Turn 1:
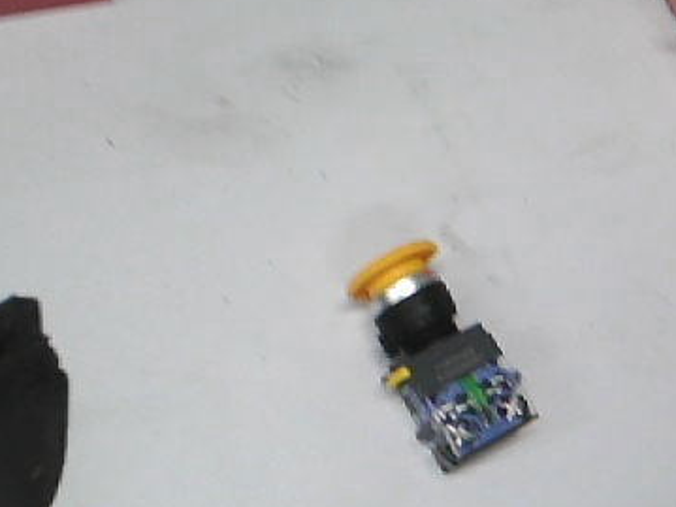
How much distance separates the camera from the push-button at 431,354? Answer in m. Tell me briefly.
The depth is 0.322 metres.
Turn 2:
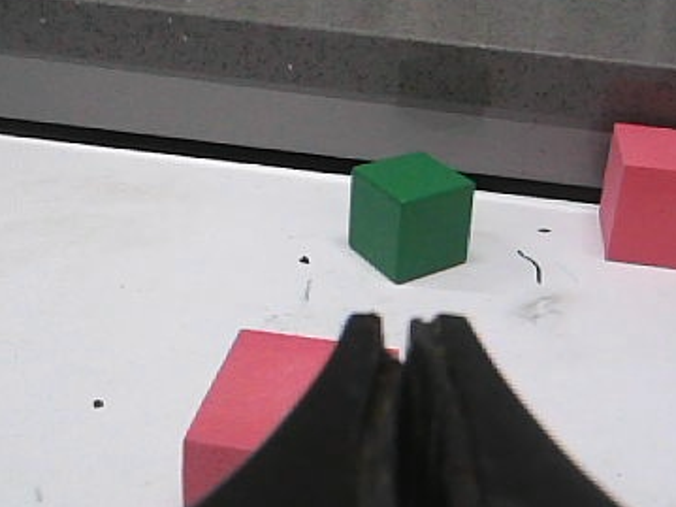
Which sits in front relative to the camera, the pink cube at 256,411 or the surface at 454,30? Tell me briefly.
The pink cube at 256,411.
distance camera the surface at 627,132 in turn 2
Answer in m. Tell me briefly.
Depth: 0.518 metres.
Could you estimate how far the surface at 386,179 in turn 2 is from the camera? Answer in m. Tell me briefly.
Depth: 0.480 metres.
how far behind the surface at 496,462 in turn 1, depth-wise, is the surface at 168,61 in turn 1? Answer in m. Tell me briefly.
By about 0.064 metres.
